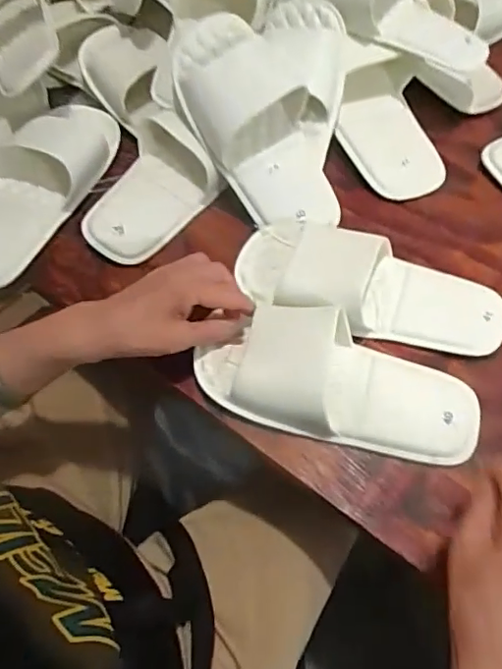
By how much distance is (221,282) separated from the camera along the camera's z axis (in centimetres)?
45.2

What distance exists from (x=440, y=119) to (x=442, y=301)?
0.860 ft

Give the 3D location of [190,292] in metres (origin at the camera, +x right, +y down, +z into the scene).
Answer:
(-0.048, -0.033, 0.430)

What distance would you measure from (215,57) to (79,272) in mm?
240

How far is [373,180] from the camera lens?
1.885 feet

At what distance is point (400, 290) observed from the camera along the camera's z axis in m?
0.502

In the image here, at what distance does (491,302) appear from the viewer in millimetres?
484

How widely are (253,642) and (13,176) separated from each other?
507 mm

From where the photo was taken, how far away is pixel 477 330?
47.5cm

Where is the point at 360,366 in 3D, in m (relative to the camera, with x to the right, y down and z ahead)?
(0.090, 0.027, 0.459)

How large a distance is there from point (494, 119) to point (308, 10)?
0.248 metres

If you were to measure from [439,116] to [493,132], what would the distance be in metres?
0.063

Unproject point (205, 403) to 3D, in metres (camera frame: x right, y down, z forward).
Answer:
(-0.038, 0.057, 0.460)

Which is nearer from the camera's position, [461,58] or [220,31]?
[220,31]

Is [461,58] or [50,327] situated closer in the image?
[50,327]

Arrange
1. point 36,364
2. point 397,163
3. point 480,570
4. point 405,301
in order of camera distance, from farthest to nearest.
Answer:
1. point 397,163
2. point 405,301
3. point 36,364
4. point 480,570

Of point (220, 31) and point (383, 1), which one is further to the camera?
point (383, 1)

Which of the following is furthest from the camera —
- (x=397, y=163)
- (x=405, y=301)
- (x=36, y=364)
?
(x=397, y=163)

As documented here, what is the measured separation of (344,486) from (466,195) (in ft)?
1.089

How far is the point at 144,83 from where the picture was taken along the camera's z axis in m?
0.568

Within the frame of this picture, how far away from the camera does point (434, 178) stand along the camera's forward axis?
575 mm

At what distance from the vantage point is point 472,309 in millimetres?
483

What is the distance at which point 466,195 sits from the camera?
56.7 centimetres
